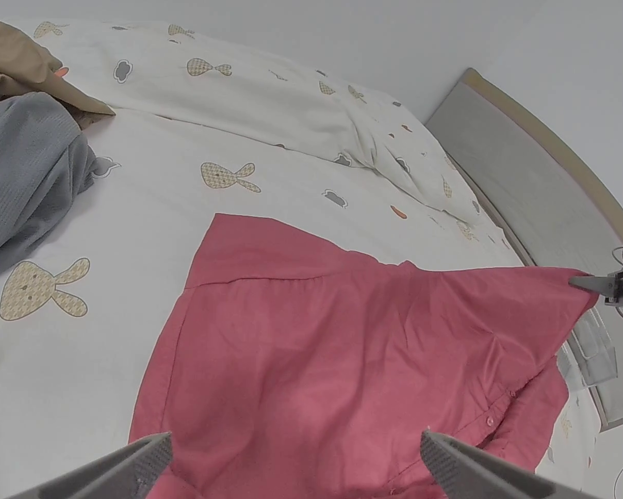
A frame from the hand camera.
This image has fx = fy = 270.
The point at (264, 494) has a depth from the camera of 13.0 cm.
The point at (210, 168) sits 34.8 cm from the camera.
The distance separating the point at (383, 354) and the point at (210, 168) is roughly 31.4 cm.
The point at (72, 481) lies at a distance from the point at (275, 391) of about 14.6 cm.
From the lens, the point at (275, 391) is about 16.9 cm away.
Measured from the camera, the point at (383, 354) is 25.1 cm away.
